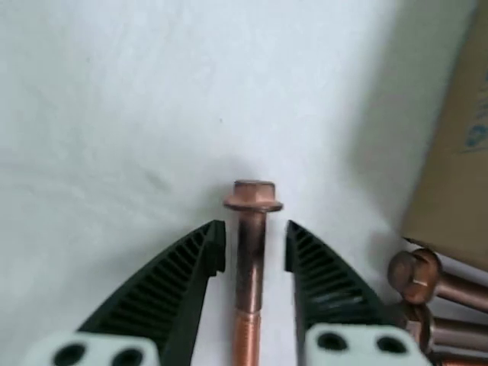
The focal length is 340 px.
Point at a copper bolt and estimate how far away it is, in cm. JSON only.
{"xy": [253, 197], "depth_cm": 11.1}
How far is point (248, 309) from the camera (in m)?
0.121
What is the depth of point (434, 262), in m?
0.121
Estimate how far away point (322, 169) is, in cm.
13.5
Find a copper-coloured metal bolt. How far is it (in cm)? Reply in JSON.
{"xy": [415, 274], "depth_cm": 12.1}
